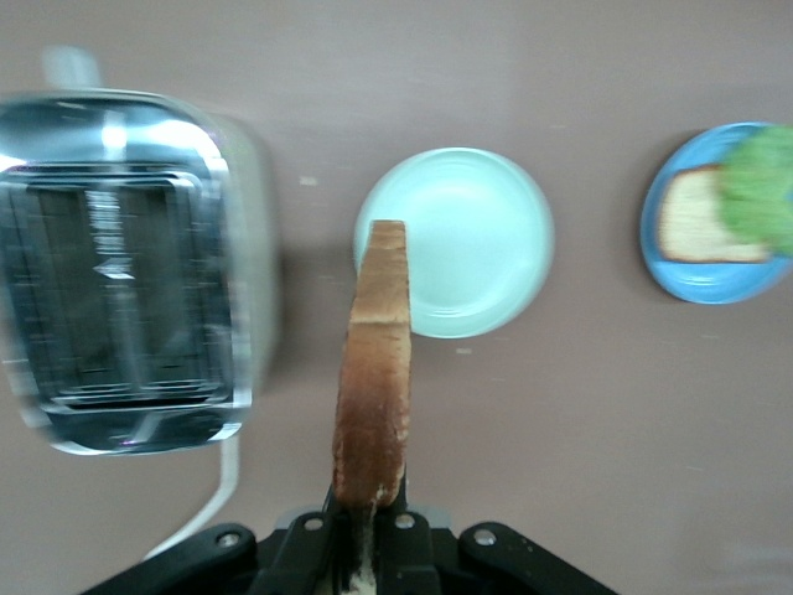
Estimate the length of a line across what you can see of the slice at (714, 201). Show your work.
Physical size ~ 10.7 cm
Endpoints: (714, 165), (714, 262)
Apparent size = 262 - 165 = 97 px
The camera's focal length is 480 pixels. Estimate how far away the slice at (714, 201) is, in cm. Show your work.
Depth = focal length * physical size / apparent size = 480 * 10.7 / 97 = 52.9 cm
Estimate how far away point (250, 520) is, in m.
0.590
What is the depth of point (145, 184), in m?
0.299
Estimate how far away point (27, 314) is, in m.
0.311
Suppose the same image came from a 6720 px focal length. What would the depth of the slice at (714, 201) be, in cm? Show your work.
Depth = focal length * physical size / apparent size = 6720 * 10.7 / 97 = 741.3 cm
